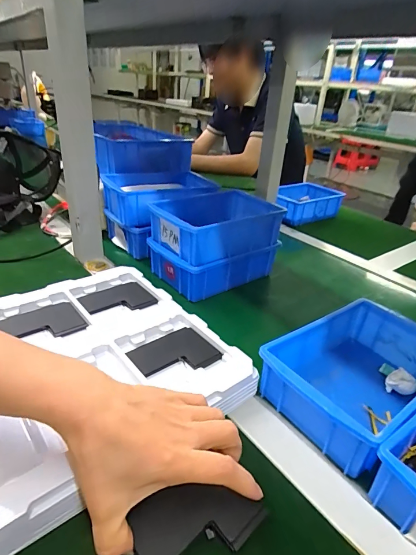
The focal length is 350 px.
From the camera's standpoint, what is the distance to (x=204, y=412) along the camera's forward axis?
0.951 ft

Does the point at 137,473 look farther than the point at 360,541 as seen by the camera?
No

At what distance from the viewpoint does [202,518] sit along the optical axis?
0.259 m

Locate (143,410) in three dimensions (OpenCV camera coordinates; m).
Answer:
(-0.047, 0.097, 0.255)

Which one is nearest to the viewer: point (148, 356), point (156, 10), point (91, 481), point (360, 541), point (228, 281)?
point (91, 481)

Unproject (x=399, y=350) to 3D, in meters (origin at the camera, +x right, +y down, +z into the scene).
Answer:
(0.242, 0.092, 0.442)

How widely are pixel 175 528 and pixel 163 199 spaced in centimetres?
46.1

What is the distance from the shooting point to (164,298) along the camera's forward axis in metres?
0.496

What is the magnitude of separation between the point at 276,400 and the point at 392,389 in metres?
0.142

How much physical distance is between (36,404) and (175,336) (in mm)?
215

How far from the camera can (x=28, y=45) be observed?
5.729 ft

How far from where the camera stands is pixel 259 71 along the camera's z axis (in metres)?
1.319

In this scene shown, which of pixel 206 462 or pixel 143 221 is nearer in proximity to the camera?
pixel 206 462

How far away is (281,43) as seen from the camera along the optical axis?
0.743m

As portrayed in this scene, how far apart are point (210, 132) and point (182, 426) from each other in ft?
4.717

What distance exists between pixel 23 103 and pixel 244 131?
5.292 feet

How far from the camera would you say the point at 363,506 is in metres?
0.291

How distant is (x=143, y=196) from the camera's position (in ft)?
1.947

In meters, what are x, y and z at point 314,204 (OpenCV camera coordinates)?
(0.267, -0.184, 0.884)

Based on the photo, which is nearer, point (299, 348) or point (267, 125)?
point (299, 348)

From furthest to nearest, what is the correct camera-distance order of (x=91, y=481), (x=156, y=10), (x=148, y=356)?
(x=156, y=10) > (x=148, y=356) > (x=91, y=481)

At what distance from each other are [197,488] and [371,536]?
0.459 ft

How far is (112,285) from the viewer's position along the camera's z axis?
513 millimetres
